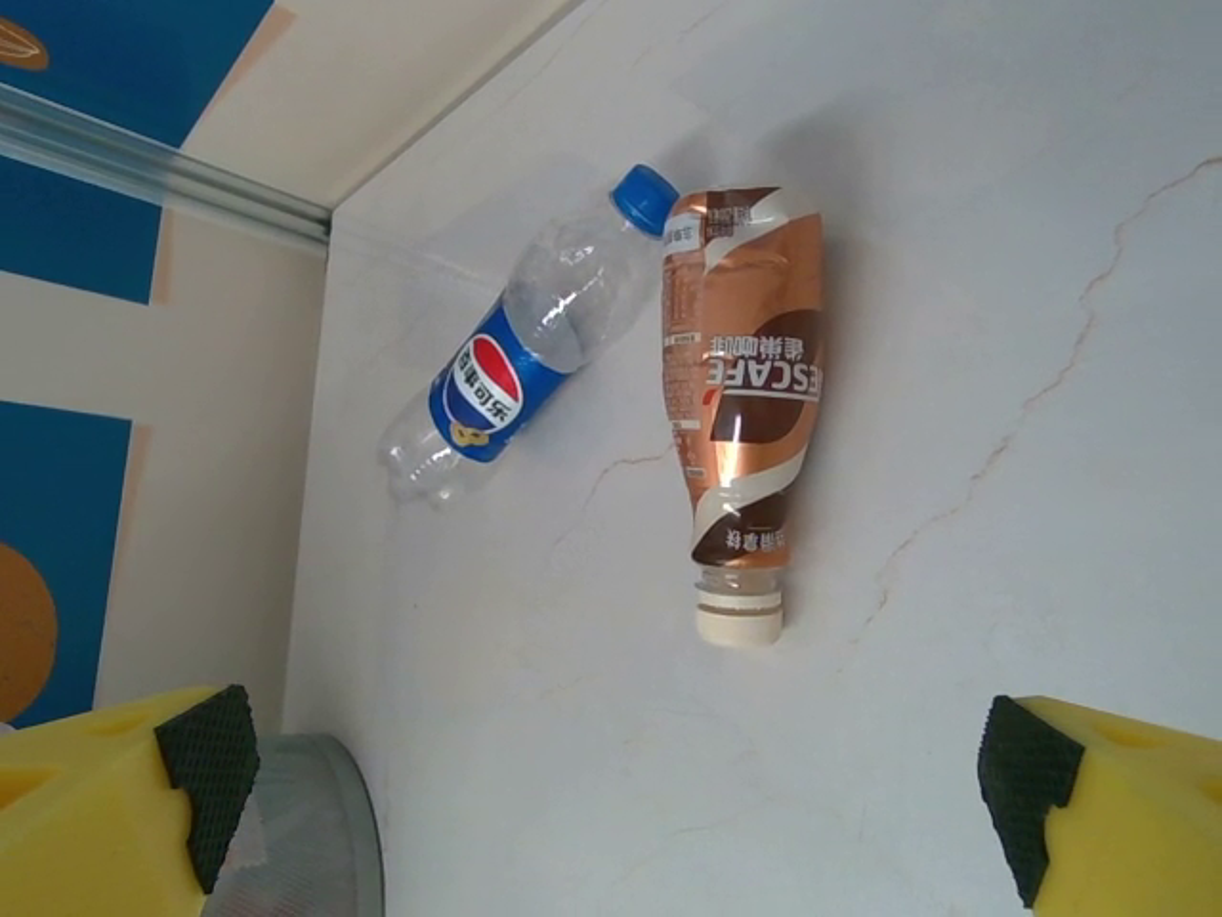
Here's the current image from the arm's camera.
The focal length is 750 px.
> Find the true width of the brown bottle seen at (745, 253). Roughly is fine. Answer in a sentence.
The span of the brown bottle seen at (745, 253) from edge to edge is 5 centimetres.
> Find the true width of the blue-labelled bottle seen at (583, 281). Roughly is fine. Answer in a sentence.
The span of the blue-labelled bottle seen at (583, 281) from edge to edge is 5 centimetres.
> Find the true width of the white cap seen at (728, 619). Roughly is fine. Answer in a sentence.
The span of the white cap seen at (728, 619) from edge to edge is 2 centimetres.
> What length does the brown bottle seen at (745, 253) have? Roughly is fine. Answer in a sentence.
The maximum extent of the brown bottle seen at (745, 253) is roughly 16 centimetres.
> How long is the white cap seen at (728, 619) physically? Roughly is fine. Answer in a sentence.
The physical length of the white cap seen at (728, 619) comes to roughly 3 centimetres.
